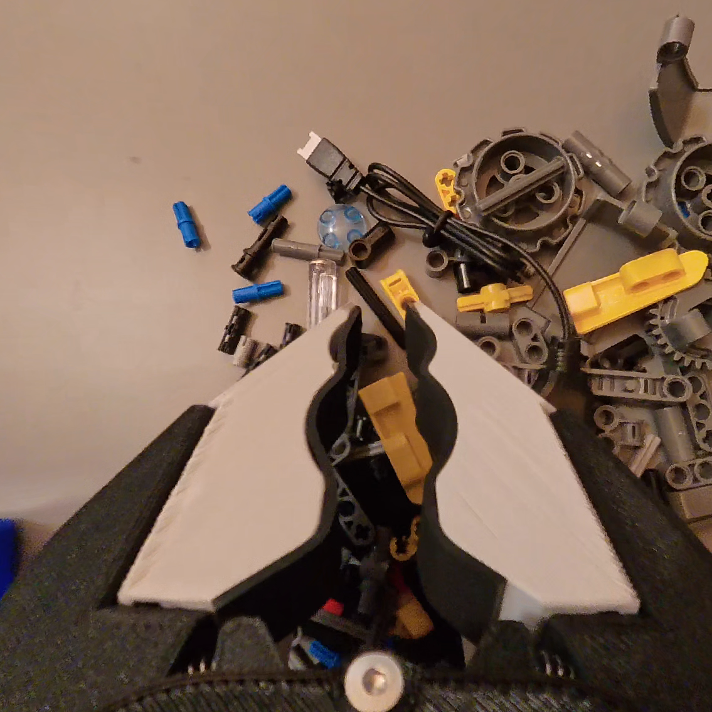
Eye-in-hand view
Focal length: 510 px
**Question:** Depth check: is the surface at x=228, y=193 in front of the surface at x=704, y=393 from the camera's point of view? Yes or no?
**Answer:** no

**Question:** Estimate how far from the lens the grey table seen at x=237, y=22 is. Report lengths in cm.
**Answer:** 18.3 cm

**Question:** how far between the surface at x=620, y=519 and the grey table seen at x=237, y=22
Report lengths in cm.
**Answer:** 19.7 cm

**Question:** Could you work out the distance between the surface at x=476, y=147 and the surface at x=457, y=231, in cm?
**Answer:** 3.1 cm

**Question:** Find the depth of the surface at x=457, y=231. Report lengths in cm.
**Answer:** 14.7 cm

